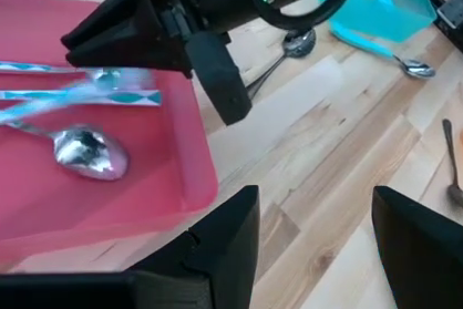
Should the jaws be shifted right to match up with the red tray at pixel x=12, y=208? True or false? False
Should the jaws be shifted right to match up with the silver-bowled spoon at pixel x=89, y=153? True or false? False
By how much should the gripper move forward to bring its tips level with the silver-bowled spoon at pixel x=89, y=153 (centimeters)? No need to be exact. 16 centimeters
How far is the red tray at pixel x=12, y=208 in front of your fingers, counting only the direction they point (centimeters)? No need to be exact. 12 centimeters
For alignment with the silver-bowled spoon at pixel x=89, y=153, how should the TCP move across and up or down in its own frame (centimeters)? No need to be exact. Left by 16 centimeters, down by 5 centimeters
